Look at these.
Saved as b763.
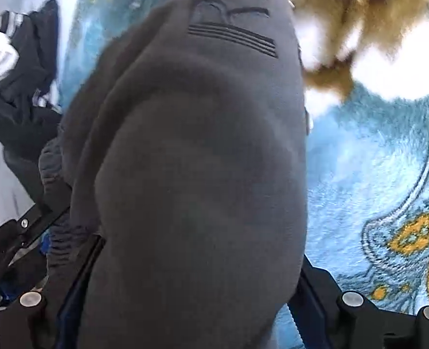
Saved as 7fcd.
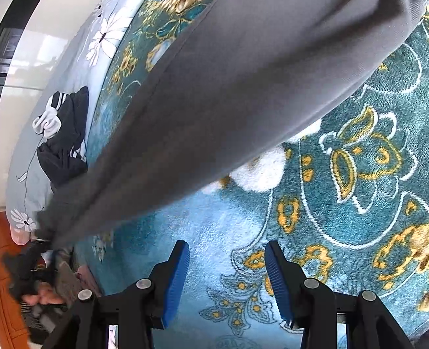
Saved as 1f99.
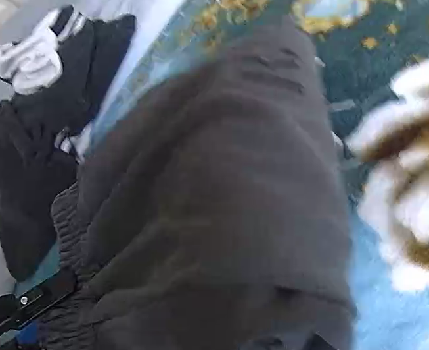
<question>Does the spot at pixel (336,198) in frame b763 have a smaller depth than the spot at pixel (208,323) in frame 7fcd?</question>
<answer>yes</answer>
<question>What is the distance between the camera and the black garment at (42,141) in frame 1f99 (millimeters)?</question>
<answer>480</answer>
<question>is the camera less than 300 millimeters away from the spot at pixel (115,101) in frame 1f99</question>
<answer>no</answer>
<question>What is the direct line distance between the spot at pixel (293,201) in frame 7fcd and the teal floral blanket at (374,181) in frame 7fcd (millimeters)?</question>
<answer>67</answer>
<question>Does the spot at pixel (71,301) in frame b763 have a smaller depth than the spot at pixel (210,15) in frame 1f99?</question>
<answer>yes</answer>
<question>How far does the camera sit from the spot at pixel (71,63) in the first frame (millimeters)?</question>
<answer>395</answer>
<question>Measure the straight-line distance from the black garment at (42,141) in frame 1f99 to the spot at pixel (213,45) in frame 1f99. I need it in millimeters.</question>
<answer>240</answer>
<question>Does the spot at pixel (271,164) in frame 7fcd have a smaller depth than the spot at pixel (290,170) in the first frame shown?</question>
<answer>no</answer>
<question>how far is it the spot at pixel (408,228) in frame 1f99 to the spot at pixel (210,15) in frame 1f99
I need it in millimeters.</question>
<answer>350</answer>
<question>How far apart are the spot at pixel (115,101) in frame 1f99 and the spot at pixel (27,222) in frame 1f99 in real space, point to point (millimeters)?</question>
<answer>192</answer>
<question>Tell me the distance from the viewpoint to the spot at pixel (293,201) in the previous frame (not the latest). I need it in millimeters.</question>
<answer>150</answer>
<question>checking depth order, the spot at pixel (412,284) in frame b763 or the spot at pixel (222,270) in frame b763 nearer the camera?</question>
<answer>spot at pixel (222,270) in frame b763</answer>
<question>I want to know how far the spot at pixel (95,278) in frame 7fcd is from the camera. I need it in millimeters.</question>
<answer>454</answer>
